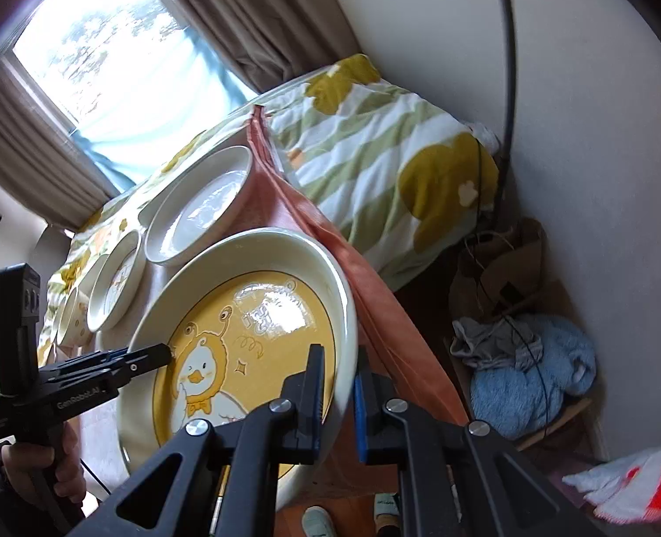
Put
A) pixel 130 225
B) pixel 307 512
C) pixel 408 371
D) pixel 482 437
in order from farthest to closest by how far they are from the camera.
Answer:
pixel 130 225, pixel 307 512, pixel 408 371, pixel 482 437

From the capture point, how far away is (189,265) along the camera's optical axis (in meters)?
0.19

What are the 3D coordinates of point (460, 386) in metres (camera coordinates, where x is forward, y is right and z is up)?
(0.552, 0.317, -0.282)

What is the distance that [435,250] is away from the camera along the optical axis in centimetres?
51.3

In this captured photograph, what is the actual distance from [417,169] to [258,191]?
0.31 m

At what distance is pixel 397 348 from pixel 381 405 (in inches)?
2.37

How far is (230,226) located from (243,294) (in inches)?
3.81

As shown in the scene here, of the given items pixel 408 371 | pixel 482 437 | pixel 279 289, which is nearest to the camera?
pixel 482 437

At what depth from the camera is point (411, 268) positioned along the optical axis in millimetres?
551

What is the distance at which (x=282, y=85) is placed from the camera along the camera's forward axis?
1035mm

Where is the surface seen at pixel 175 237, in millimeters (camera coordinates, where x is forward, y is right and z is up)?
(315, -206, 44)

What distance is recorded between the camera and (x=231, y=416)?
0.13 meters

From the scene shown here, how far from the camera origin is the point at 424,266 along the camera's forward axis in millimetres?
570

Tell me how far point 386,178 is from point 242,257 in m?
0.37

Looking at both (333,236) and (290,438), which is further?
(333,236)

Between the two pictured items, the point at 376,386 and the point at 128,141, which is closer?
the point at 376,386

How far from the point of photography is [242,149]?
11.64 inches

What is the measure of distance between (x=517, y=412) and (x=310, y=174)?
690 mm

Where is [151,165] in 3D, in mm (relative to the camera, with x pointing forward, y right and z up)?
(1307, -1108, 657)

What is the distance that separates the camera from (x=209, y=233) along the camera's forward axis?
232 mm

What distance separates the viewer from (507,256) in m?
0.53

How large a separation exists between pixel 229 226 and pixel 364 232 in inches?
11.07

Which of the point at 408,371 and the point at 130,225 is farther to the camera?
the point at 130,225
